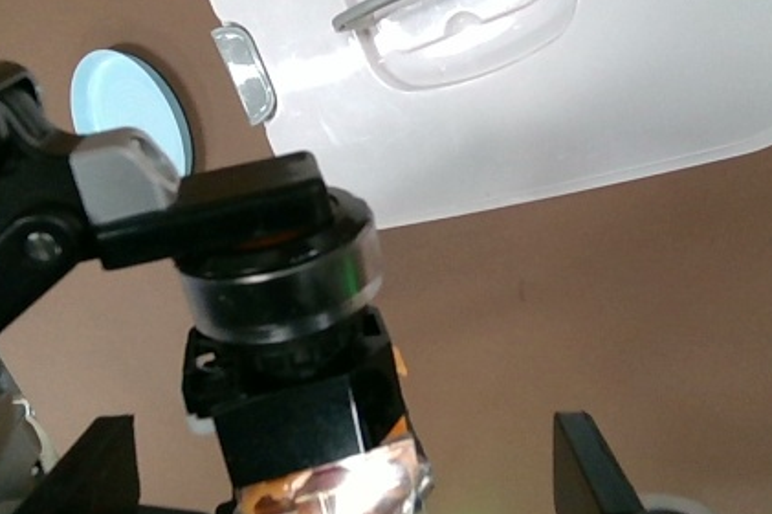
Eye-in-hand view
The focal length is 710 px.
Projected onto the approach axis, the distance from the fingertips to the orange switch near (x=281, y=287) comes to 19 millimetres.
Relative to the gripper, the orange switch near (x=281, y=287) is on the left.
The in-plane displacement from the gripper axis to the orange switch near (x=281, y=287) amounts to 17 millimetres to the left and 28 millimetres up.
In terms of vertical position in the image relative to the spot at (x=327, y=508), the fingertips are further up.
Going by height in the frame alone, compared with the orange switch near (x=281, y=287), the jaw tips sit lower.
